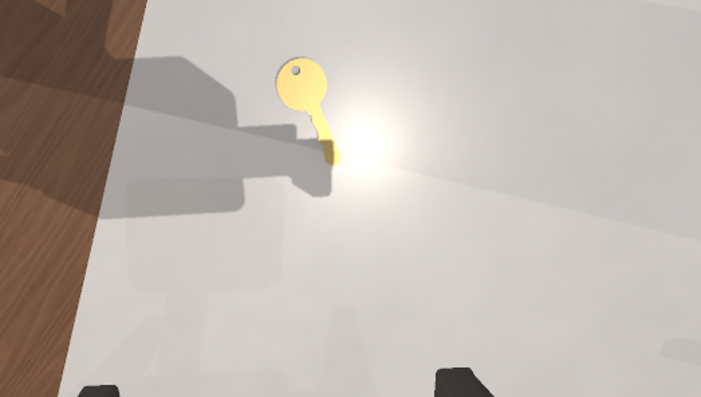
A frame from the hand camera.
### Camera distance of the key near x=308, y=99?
Approx. 185mm

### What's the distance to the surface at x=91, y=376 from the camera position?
Approx. 212mm

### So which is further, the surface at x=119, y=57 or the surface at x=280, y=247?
The surface at x=280, y=247

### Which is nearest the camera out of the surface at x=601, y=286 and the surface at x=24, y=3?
The surface at x=24, y=3

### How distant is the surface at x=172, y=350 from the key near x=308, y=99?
Approx. 151mm

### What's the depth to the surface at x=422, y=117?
Approx. 199mm

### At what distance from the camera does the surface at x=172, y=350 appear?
Approx. 215mm

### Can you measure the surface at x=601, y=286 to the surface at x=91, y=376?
Approx. 281mm

